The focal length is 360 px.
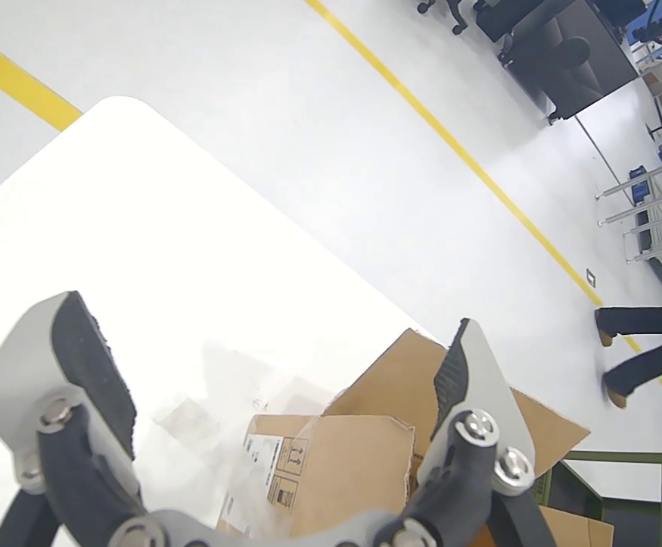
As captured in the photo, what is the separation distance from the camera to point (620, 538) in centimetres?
108.6

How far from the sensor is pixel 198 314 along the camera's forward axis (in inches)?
17.93

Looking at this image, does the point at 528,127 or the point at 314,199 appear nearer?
the point at 314,199

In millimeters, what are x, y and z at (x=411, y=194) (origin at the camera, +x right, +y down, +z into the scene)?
(391, -388, 1903)

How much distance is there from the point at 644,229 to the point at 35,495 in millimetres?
4605

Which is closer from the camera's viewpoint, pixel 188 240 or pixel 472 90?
pixel 188 240

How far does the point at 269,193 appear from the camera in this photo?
1386mm

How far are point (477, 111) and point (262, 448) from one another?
273.9 cm

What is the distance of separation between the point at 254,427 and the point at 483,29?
3.648m

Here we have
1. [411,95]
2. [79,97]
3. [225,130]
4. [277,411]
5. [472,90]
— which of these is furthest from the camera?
[472,90]

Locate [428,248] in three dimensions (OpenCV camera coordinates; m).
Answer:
(0.468, -0.120, 1.858)

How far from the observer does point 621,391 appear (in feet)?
8.101

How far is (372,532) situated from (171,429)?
1.334 feet

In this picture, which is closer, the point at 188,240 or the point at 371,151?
the point at 188,240

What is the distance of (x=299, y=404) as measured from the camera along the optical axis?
1.645 feet

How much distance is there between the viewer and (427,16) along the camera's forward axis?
260.6 cm

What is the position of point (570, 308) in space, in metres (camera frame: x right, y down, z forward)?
(1.576, 0.236, 2.567)

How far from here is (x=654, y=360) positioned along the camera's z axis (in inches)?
93.11

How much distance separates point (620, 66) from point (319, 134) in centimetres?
266.4

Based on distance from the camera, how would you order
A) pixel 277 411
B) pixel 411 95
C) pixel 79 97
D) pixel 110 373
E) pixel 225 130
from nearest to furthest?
pixel 110 373 → pixel 277 411 → pixel 79 97 → pixel 225 130 → pixel 411 95

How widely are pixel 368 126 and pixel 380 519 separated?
1.968 metres

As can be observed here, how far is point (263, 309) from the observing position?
51.5 cm

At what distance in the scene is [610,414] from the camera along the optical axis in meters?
2.493
